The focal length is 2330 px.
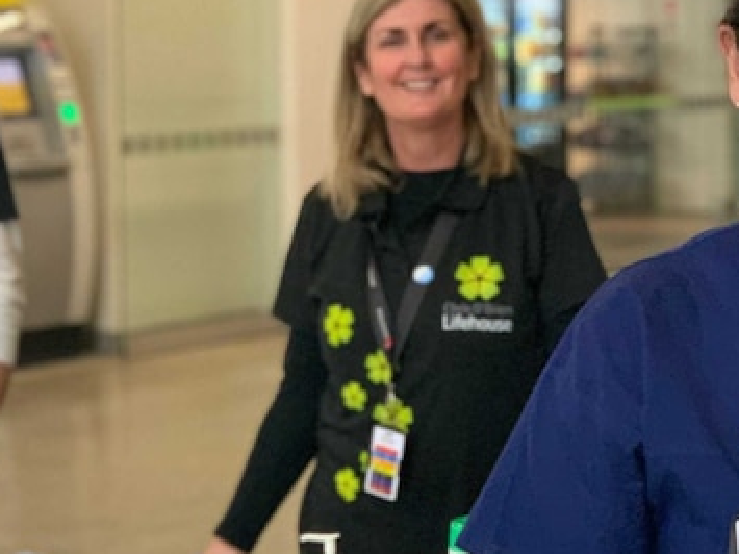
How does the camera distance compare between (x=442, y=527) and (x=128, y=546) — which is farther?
(x=128, y=546)

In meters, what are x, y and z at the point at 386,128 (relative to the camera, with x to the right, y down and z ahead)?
(0.03, -0.22, 3.51)

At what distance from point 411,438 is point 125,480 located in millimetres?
4788

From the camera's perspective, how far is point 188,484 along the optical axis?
7950 millimetres

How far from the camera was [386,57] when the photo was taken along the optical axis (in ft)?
11.2

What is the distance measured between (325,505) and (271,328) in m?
8.68

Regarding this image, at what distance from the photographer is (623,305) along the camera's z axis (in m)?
1.88

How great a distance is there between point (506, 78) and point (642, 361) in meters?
12.8

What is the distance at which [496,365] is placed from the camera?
131 inches

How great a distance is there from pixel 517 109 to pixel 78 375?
4777 mm

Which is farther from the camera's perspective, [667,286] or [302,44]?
[302,44]

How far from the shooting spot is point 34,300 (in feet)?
34.6

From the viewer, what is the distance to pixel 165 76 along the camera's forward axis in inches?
446

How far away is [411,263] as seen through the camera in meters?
3.38

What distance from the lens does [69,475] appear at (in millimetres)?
8111

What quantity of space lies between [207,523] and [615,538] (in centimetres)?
553

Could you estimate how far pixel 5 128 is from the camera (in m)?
10.4

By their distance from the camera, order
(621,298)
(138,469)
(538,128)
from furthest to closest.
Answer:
(538,128), (138,469), (621,298)

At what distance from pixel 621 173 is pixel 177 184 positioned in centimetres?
496

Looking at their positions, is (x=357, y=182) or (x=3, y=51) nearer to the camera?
(x=357, y=182)

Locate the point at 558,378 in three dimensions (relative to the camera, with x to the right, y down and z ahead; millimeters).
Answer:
(155, 83, 1899)

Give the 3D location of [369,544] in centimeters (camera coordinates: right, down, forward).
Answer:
(0, 39, 336)

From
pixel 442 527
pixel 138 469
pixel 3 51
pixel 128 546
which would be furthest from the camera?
pixel 3 51
